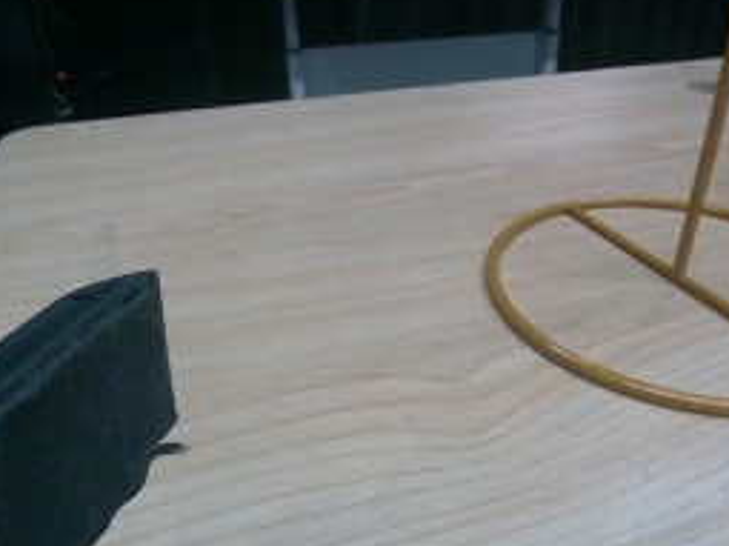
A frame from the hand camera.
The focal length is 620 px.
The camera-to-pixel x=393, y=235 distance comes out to 302 millimetres.
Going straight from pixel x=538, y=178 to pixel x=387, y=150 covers 102 millimetres.
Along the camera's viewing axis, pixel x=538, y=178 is 353 millimetres out.
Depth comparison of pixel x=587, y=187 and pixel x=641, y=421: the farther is pixel x=587, y=187.
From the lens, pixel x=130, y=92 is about 1778 millimetres away.
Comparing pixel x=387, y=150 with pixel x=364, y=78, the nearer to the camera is pixel x=387, y=150.
